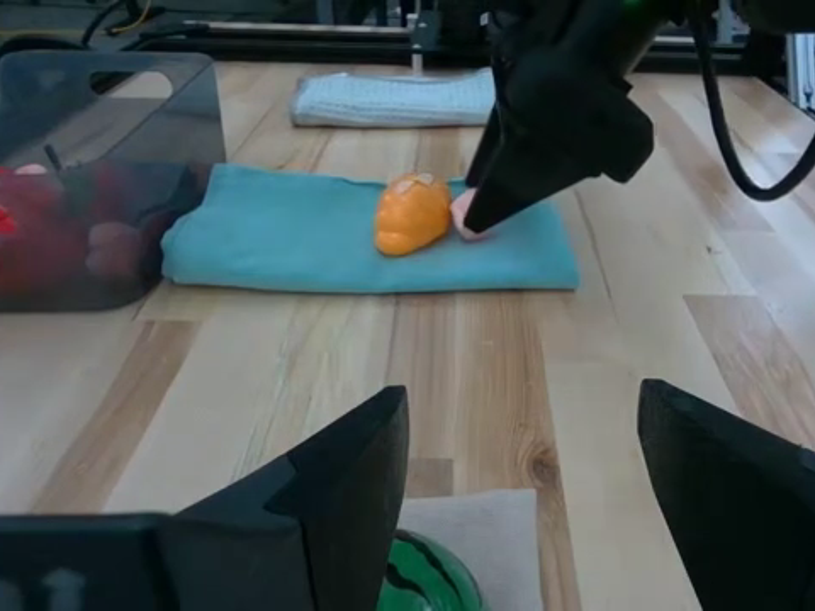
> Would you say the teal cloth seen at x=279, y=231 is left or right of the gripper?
left
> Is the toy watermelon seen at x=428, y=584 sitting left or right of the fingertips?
left
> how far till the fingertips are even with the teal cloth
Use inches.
roughly 9.2 inches
